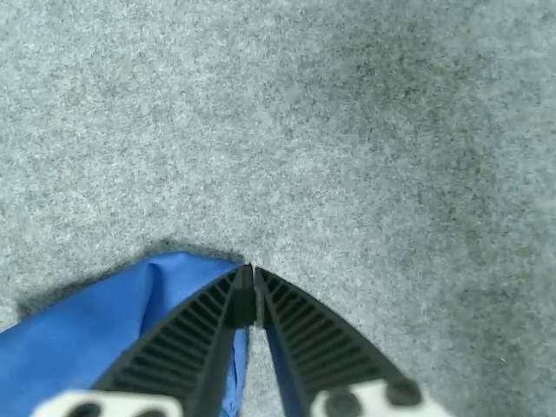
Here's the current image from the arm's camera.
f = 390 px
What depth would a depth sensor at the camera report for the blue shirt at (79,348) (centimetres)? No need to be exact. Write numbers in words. Twenty-two centimetres.
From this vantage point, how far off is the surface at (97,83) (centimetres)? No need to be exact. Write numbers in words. Twenty-four centimetres.
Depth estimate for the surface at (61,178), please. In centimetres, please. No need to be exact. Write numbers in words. Twenty-five centimetres.
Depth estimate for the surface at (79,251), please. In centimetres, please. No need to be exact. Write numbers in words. Twenty-six centimetres.
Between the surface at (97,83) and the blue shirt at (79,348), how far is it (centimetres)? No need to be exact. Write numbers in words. Fifteen centimetres.
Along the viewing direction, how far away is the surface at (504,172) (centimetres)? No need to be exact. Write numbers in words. Twenty-two centimetres.
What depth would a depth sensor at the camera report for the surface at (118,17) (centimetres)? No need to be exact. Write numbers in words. Twenty-three centimetres.
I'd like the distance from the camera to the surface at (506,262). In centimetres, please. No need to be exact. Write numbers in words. Twenty-three centimetres.
